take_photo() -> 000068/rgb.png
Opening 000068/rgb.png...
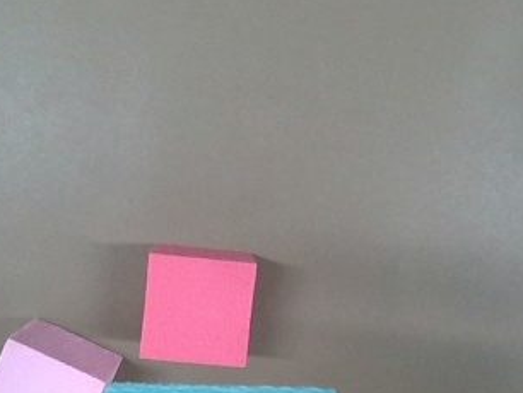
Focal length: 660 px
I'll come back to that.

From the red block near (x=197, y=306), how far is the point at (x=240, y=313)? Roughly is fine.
24 millimeters
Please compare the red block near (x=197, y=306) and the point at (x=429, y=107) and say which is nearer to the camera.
the red block near (x=197, y=306)
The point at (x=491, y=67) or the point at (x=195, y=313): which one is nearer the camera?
the point at (x=195, y=313)
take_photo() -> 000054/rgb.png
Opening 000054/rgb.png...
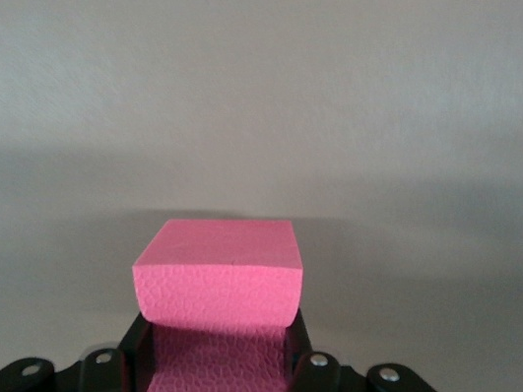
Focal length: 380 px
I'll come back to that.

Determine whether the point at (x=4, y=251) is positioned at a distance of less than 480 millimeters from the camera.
yes
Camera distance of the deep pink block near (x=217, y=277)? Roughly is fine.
134 millimeters
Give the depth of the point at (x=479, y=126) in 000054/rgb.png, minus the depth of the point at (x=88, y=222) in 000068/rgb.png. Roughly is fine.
-177 millimeters
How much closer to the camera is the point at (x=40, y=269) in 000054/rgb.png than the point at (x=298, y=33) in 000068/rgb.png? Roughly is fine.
181 millimeters
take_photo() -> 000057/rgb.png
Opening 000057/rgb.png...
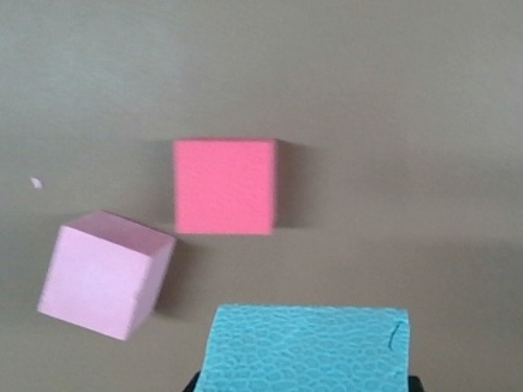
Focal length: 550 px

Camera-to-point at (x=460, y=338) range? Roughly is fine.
417 millimeters
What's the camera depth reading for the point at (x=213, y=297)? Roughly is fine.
431 millimeters
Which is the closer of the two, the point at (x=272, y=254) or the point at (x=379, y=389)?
the point at (x=379, y=389)
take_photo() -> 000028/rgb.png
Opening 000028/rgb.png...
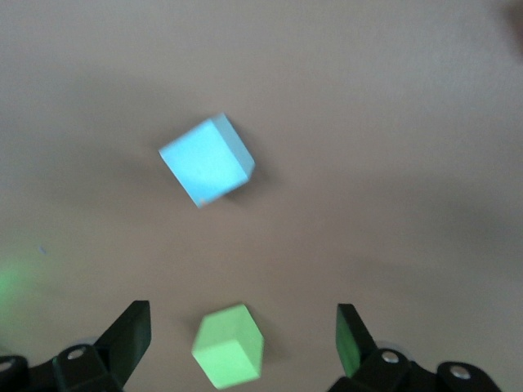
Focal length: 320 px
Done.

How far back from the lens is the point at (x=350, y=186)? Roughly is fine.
341 millimeters
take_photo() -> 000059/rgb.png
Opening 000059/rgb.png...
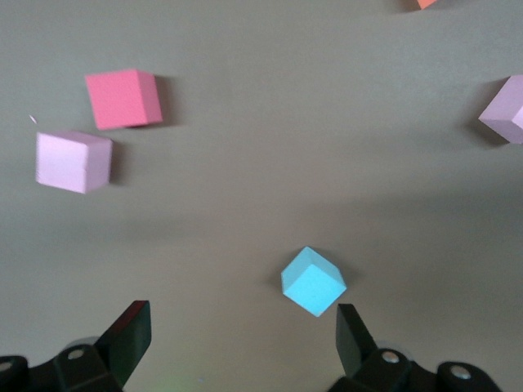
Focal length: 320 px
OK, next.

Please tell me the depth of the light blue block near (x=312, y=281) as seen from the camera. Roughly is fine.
421 millimeters
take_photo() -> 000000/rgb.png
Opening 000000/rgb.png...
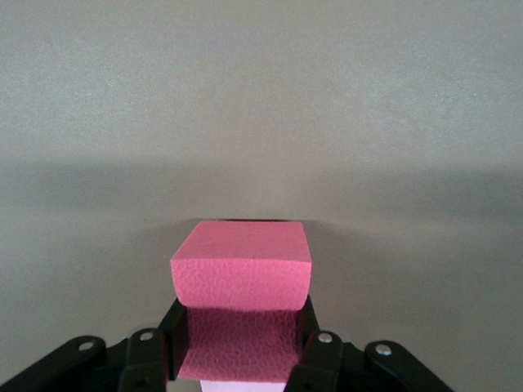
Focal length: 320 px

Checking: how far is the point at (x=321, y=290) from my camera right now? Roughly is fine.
212 millimeters
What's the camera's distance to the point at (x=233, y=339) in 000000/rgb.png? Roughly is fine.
140 millimeters
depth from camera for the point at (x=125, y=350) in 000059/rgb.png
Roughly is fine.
123 millimeters
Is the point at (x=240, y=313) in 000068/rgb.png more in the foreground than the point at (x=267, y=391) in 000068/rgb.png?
no
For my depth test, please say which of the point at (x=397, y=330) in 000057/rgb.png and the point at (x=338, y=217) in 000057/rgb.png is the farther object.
the point at (x=338, y=217) in 000057/rgb.png
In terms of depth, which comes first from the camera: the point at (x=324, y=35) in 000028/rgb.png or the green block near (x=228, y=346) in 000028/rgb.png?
the point at (x=324, y=35) in 000028/rgb.png
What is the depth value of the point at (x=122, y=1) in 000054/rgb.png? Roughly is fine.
224 millimeters
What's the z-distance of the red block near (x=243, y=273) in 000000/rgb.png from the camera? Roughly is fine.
135 millimeters
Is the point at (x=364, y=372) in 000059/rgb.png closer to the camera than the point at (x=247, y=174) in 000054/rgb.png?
yes
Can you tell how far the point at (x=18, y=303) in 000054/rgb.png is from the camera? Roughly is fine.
249 millimeters
